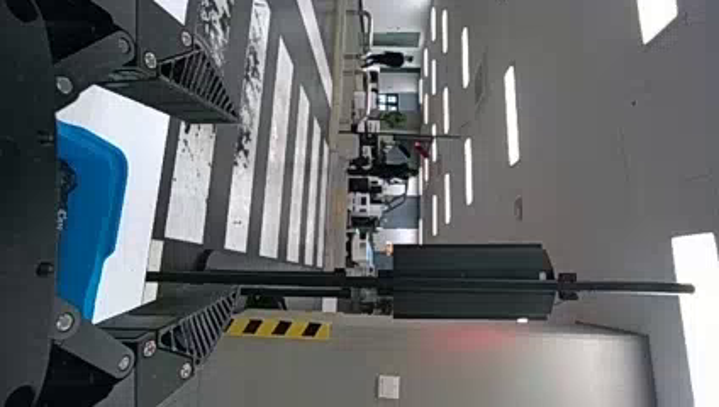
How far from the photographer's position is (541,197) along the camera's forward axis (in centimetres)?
378.2

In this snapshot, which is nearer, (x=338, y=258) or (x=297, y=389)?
(x=297, y=389)

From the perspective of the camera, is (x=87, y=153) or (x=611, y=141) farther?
(x=611, y=141)

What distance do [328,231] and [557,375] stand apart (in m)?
5.46

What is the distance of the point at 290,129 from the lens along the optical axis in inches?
168.61

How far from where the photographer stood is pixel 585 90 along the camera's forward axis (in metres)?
2.97

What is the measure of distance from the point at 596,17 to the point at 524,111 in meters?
1.53

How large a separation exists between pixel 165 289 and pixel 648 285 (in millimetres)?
2276

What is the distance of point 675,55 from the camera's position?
200.6cm

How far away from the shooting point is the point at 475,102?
677.5 cm

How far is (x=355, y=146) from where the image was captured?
739.7cm

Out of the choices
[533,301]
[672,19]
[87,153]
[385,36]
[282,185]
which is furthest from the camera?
[385,36]

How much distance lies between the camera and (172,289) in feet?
6.58

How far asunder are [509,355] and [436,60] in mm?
8507

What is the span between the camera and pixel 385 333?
7.452ft

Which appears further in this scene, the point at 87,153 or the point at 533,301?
the point at 533,301

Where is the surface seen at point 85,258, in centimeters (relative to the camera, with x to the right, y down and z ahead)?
(-30.5, 6.2, 39.7)

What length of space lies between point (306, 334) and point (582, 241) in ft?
7.48

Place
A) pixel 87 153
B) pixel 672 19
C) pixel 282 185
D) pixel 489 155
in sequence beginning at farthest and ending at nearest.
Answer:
pixel 489 155, pixel 282 185, pixel 672 19, pixel 87 153

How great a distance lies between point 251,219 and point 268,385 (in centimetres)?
136.6

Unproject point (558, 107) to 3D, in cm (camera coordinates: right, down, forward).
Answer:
(182.3, -88.8, 344.9)

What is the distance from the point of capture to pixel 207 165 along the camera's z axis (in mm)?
2332

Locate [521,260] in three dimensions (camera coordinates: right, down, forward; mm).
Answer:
(713, 268, 1677)
